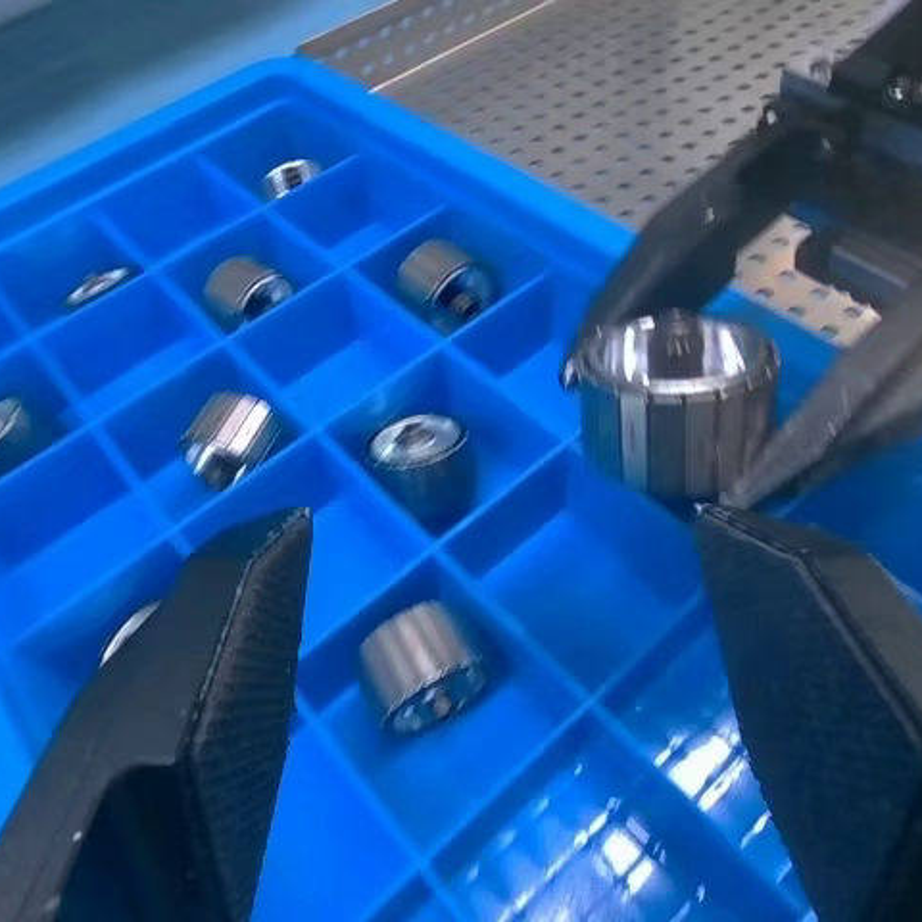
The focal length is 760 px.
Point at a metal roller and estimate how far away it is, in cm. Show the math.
Location: (675, 385)
Edge pixels: (582, 398), (772, 411)
Span in the image = √((772 − 582)² + (411 − 398)²) = 190 px
Actual span ≈ 3.4 cm
Depth = focal length × actual span ÷ span in the image = 760 × 3.4 ÷ 190 = 13.6 cm
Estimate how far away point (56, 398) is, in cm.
27.7
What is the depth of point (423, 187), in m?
0.29
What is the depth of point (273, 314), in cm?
26.7
